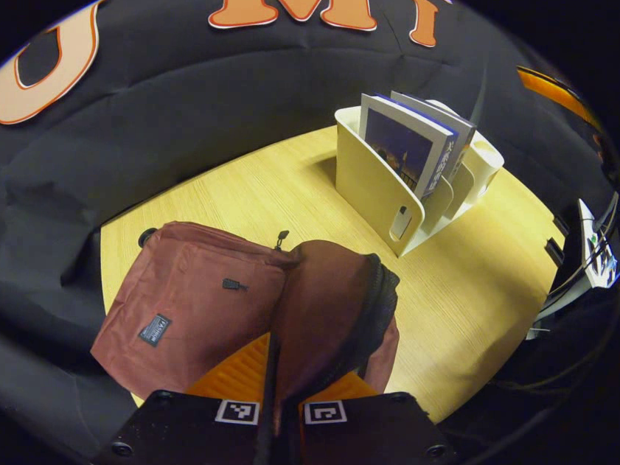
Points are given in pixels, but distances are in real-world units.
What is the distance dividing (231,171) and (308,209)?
0.240m

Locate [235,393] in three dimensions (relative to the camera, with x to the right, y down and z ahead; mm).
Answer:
(-27, 73, 70)

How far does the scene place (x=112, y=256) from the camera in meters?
0.395

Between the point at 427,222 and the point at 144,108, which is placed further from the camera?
the point at 427,222

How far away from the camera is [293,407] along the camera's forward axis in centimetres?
6.7

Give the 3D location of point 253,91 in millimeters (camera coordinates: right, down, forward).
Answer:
(-97, -324, 383)

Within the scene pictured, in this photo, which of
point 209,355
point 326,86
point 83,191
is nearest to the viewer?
point 209,355

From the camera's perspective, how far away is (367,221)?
0.454 meters

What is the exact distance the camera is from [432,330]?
1.056 ft

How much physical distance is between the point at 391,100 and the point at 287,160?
1.089 feet

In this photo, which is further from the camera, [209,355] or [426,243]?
[426,243]

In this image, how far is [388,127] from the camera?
0.315 m

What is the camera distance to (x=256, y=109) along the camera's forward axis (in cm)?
43.3

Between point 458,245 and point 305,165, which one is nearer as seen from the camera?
point 458,245

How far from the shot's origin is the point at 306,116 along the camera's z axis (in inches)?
21.15

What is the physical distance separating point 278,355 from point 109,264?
0.510m

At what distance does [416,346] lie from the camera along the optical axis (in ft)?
1.007

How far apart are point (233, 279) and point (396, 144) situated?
328 mm

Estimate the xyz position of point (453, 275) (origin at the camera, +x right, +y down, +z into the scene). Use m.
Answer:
(0.274, 0.086, 0.382)

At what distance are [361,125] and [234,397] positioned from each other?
1.415 ft

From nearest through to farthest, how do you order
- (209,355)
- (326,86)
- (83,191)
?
(209,355) → (83,191) → (326,86)

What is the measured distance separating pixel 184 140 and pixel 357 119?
0.343m

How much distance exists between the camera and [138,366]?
19.6 cm
